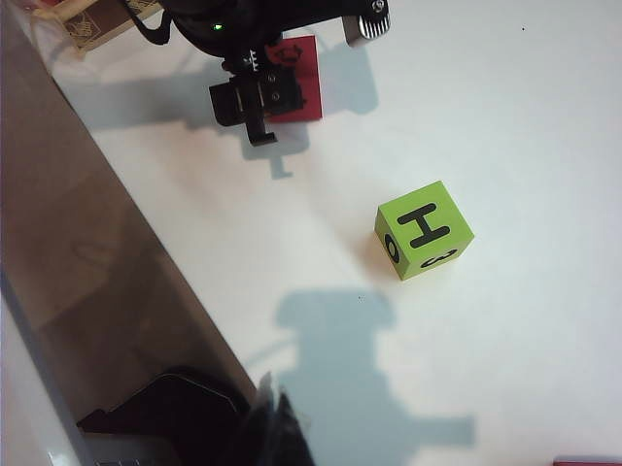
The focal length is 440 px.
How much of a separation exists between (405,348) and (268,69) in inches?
8.83

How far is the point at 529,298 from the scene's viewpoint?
34.5cm

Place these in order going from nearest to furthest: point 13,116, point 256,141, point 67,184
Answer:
point 256,141
point 67,184
point 13,116

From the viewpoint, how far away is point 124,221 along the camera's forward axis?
123.1cm

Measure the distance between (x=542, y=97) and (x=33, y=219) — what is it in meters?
1.323

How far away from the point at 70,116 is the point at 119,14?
107.9 cm

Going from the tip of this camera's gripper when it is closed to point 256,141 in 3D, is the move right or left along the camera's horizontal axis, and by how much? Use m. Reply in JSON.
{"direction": "left", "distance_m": 0.031}

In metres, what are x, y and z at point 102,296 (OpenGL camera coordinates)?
(-0.561, -0.170, -1.163)

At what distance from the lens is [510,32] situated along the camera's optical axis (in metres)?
0.436

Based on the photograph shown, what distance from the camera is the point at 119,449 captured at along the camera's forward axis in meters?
0.650

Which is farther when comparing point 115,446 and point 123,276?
point 123,276

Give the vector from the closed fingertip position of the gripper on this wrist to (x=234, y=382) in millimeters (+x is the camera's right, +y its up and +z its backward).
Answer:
(-188, -327, -968)

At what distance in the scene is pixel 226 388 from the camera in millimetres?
1026

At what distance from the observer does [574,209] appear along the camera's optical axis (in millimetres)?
367

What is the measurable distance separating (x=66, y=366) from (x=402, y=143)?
1082mm

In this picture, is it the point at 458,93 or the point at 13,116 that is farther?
the point at 13,116

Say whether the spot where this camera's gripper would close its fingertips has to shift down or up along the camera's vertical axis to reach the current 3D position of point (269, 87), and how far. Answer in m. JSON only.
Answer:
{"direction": "up", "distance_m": 0.131}

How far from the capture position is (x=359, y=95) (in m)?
0.422

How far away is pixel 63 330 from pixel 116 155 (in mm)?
917

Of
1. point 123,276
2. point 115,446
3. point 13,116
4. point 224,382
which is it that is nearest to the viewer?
point 115,446

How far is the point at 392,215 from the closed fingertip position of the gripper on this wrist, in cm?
24.3

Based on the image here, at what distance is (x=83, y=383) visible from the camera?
3.587 feet

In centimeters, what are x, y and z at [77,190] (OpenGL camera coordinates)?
(-68.9, 11.8, -127.9)

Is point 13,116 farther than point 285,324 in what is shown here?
Yes

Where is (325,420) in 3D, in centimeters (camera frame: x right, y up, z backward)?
(0.6, -13.8, -32.4)

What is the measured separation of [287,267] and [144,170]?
0.544 feet

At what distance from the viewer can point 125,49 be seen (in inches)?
18.22
